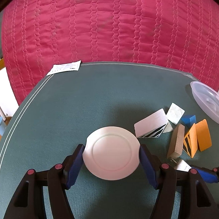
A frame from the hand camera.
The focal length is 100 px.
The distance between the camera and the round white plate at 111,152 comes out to 106 millimeters.
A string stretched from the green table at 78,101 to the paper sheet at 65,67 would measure 272 millimeters.
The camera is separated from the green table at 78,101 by 235 millimeters.
